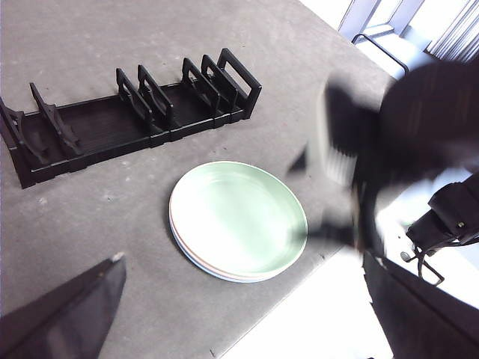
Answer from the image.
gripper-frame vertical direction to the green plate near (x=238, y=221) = down
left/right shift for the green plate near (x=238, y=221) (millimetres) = 11 to the left
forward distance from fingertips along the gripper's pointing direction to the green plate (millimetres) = 359
